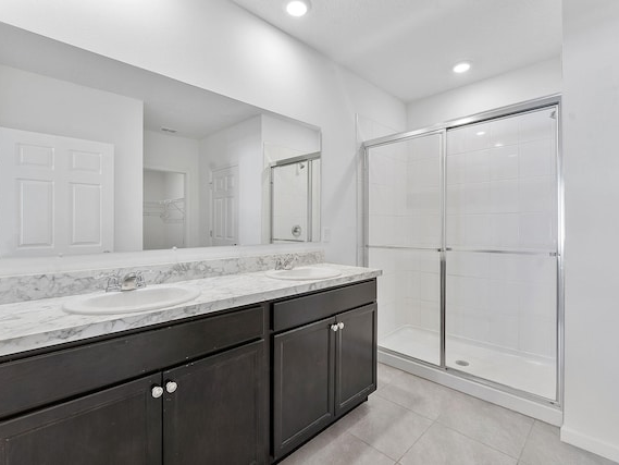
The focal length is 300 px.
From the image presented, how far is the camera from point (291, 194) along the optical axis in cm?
227

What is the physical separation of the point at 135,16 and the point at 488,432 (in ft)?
9.55

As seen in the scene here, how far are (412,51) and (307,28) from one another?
2.96 ft

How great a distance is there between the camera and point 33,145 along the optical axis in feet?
4.28

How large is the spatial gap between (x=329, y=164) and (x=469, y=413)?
203 cm

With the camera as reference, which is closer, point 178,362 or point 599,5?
point 178,362

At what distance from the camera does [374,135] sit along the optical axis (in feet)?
9.84

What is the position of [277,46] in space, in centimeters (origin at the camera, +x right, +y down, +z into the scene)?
(-22, -131, 216)

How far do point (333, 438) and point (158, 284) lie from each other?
126 cm

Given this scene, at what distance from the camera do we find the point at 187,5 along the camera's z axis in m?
1.72

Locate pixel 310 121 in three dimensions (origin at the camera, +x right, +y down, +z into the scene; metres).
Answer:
(0.01, -0.87, 2.38)

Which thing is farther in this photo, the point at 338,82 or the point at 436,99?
the point at 436,99

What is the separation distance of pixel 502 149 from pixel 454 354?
1948 mm

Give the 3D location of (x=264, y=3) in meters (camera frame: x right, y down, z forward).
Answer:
(-0.27, -1.43, 1.91)

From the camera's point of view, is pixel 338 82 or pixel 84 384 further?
pixel 338 82

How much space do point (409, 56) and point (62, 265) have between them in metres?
2.75

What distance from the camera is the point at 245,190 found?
1.99 m

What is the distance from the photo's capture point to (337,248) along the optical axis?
8.55 ft

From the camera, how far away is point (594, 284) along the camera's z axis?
153 centimetres

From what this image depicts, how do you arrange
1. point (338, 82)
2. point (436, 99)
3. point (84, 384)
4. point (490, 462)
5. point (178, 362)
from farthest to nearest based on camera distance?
point (436, 99)
point (338, 82)
point (490, 462)
point (178, 362)
point (84, 384)

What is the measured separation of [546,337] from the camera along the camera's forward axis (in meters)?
2.53

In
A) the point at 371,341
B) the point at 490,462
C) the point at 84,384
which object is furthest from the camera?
the point at 371,341

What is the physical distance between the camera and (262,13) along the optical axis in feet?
6.58
